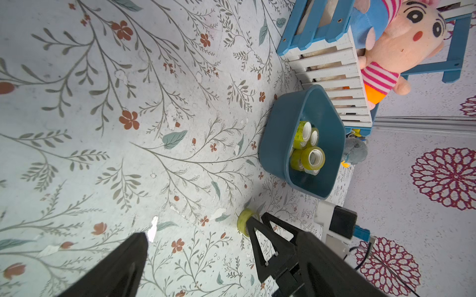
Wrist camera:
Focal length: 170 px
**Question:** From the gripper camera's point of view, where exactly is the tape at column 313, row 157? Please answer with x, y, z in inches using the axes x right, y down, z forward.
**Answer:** (7.8, 0.9, 15.0)

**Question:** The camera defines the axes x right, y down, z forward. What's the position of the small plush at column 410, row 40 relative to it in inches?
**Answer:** (12.9, -7.0, 11.6)

